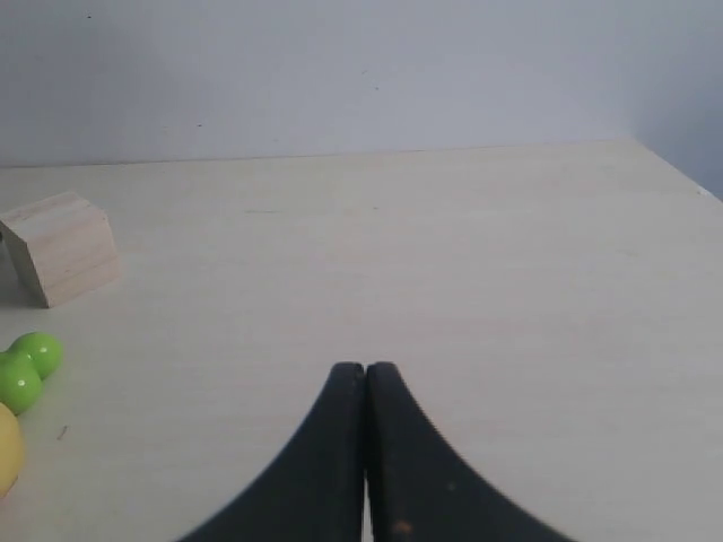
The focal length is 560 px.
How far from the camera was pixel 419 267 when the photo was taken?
0.481m

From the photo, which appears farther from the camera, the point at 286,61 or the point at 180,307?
the point at 286,61

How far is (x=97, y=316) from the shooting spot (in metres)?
0.426

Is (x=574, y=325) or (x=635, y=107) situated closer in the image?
(x=574, y=325)

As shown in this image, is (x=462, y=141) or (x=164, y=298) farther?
(x=462, y=141)

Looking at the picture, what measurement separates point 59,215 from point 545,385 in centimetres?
38.2

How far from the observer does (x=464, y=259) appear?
1.616 feet

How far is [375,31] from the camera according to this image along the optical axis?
61.7cm

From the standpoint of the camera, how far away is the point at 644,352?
0.392 metres

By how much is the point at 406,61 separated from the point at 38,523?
0.545 metres

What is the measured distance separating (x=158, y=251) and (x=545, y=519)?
1.238 ft

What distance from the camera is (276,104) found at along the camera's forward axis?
65.6 centimetres

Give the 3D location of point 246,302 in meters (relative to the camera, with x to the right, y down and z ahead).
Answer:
(-0.089, 0.042, 0.441)

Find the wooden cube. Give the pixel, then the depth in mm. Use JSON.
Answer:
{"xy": [62, 247], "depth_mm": 427}

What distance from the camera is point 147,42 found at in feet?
1.998

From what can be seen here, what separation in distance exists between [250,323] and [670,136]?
23.62 inches

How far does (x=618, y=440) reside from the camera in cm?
32.9

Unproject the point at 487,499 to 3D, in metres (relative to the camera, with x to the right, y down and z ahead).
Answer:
(0.016, 0.031, 0.069)
